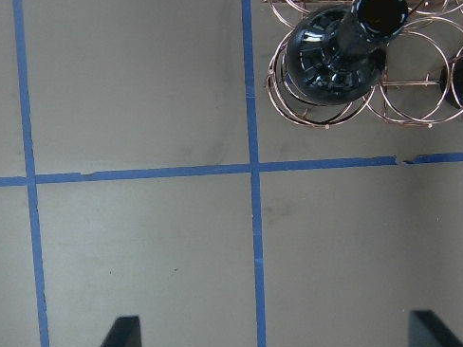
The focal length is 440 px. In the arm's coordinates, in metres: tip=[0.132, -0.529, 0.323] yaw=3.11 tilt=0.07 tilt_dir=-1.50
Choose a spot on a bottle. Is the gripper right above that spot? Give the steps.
Bottle: at (335, 49)
Going straight down, the gripper lands at: (254, 208)
Error right in the image ≈ 0.049 m
Error up in the image ≈ 0.126 m
Image right, in the arm's axes = (cos(yaw), sin(yaw)) = (cos(3.11), sin(3.11)) = (-1.000, 0.032)
Image up, in the arm's axes = (-sin(yaw), cos(yaw)) = (-0.032, -1.000)
Move = error right × image right + error up × image up = 0.049 × (-1.000, 0.032) + 0.126 × (-0.032, -1.000) = (-0.053, -0.124) m
Goal = tip + move = (0.132, -0.529) + (-0.053, -0.124) = (0.079, -0.653) m
Length of the move = √((-0.053)² + (-0.124)²) = 0.135 m
Lined up (within 0.02 m)? 0.135 ≥ 0.02, so no
